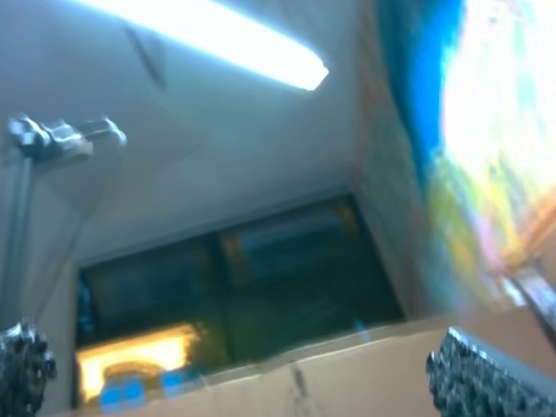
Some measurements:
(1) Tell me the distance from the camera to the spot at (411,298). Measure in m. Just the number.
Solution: 2.40
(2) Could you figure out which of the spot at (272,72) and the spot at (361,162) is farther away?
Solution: spot at (361,162)
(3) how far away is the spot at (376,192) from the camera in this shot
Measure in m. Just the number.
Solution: 2.56
